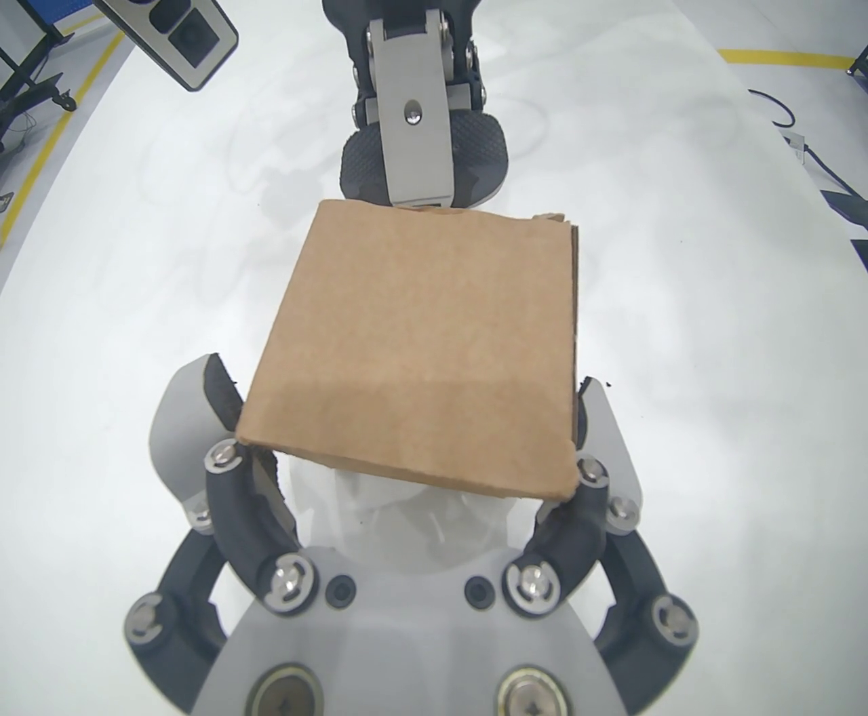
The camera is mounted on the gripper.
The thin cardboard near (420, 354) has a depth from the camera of 8.1 cm.
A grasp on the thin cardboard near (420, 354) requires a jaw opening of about 8.0 cm.
